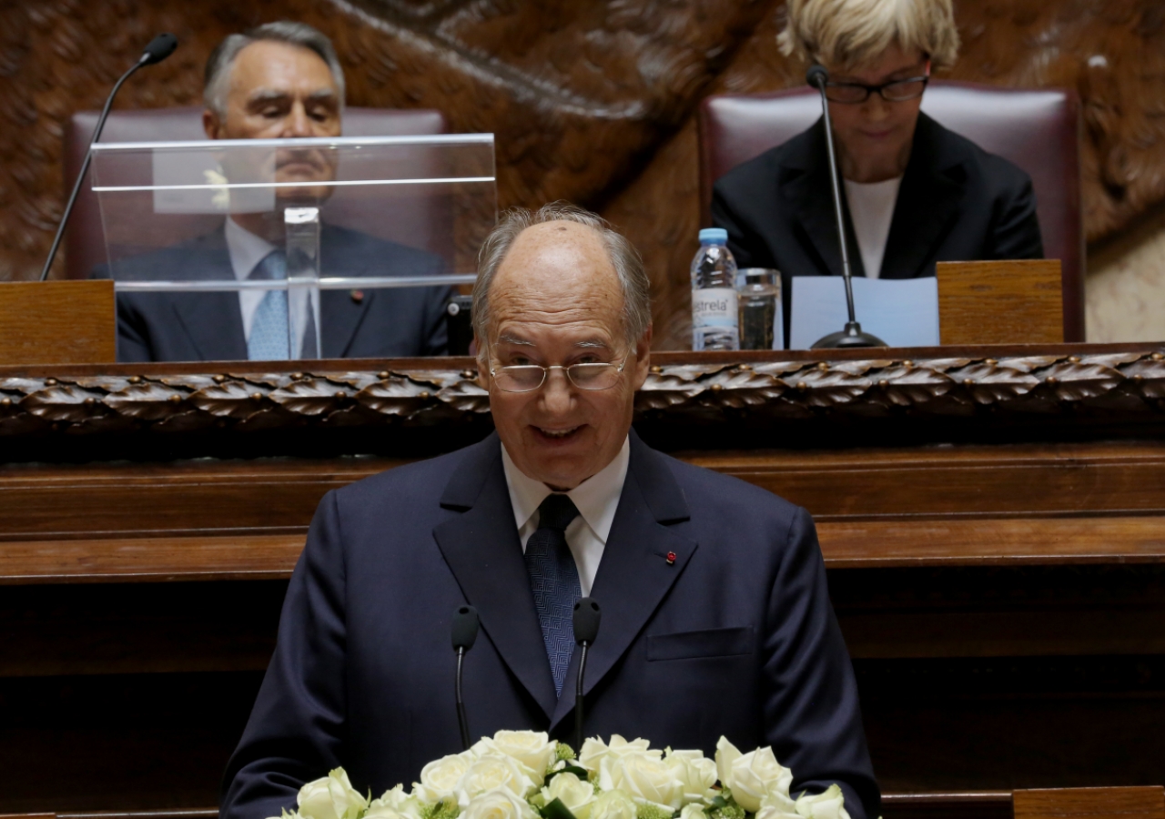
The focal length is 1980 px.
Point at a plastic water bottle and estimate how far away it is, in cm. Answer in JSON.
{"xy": [714, 294], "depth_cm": 260.2}
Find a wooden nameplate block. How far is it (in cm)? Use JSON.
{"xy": [1001, 302], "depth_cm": 251.4}
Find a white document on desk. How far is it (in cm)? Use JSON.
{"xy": [870, 308], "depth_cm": 265.5}
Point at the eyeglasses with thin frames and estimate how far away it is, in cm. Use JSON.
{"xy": [571, 372], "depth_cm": 209.6}
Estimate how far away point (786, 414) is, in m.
2.393
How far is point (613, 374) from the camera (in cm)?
210.3
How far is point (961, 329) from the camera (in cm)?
251.2
